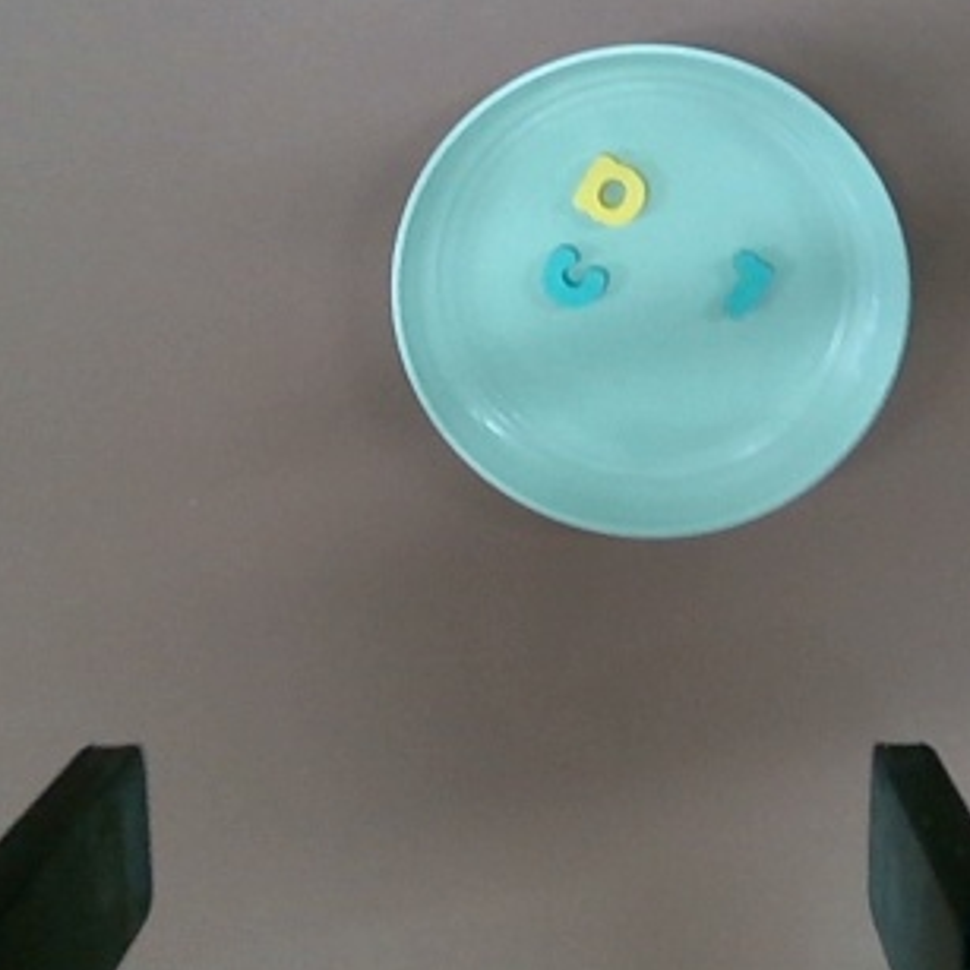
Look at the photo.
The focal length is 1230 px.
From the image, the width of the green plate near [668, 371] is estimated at 19.6 cm.
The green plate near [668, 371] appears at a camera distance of 49.5 cm.
